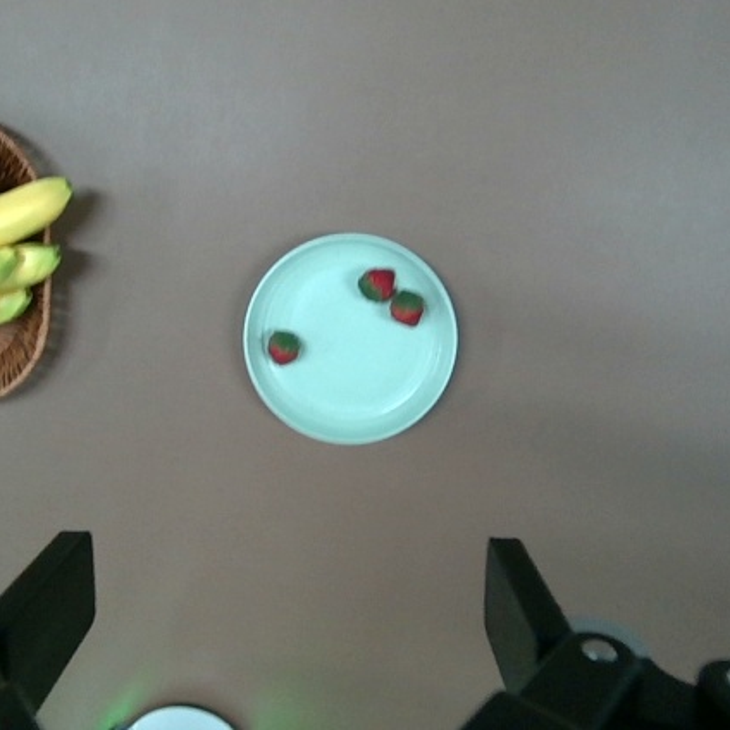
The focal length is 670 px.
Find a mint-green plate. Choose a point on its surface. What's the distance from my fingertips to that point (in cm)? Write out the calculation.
Where the fingertips would meet: pixel (290, 576), depth ≈ 16.4 cm
Mint-green plate: pixel (367, 376), depth ≈ 65.0 cm
Forward = object depth - fingertip depth = 65.0 - 16.4 = 48.6 cm
Right of the fingertips ≈ 4.4 cm
Down from the fingertips ≈ -1.2 cm
Total distance = √(forward² + right² + down²) = √(48.6² + 4.4² + (-1.2)²) = 48.8 cm
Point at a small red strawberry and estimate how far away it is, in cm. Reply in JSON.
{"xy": [379, 281], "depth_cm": 61.4}
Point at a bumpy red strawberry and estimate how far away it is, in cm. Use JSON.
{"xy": [283, 346], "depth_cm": 62.6}
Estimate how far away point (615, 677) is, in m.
0.098
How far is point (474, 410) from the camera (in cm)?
65.8
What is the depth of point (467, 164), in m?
0.616
